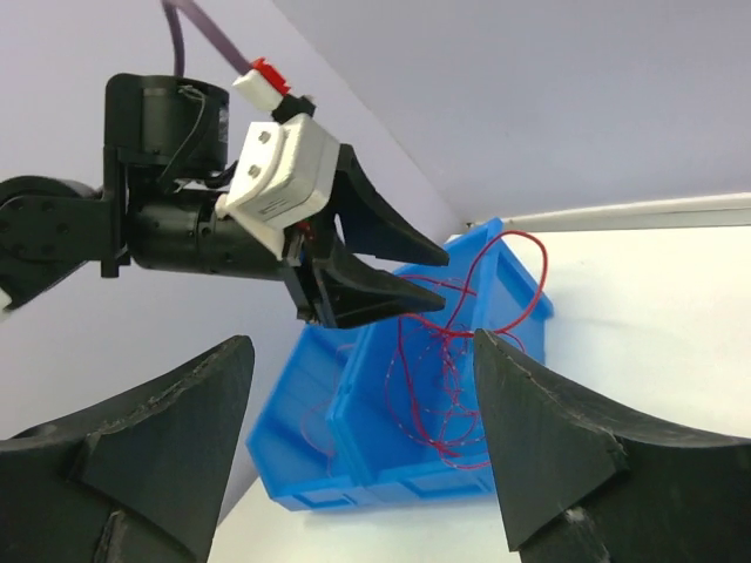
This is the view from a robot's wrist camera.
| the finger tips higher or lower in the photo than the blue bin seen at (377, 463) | higher |
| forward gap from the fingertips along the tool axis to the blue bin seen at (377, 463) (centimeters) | 6.1 |
